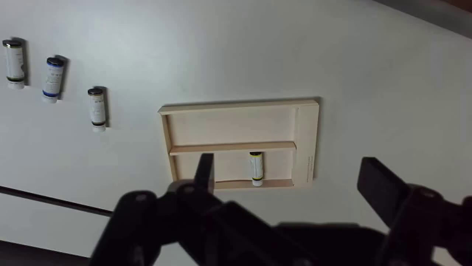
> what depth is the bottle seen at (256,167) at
532mm
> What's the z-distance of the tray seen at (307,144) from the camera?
509mm
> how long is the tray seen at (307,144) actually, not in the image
287mm
